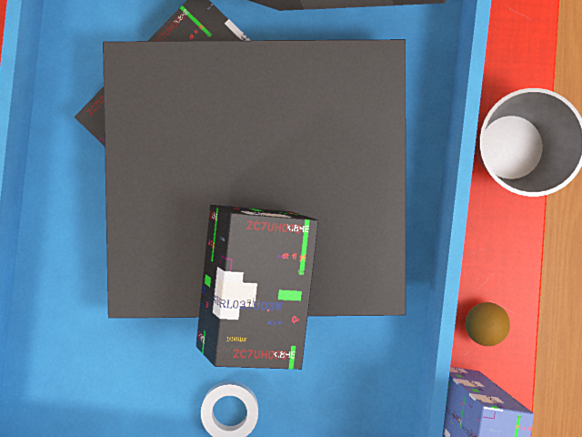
**If I'm looking through this camera, how far away is the box at (x=255, y=288), in centimetres?**
It's roughly 73.6 centimetres from the lens.

**Find the depth of point (x=570, y=206). I need it in centimetres.**
It's about 169.0 centimetres away.

**please estimate depth for the ball at (x=487, y=324)
I need it in centimetres.**
It's roughly 83.7 centimetres from the lens.

**Compute the depth of point (x=502, y=116) in camera coordinates. I need it in centimetres.**
Approximately 86.4 centimetres.

**Is the separation between point (x=65, y=314) and the camera under 200 centimetres?**
Yes.

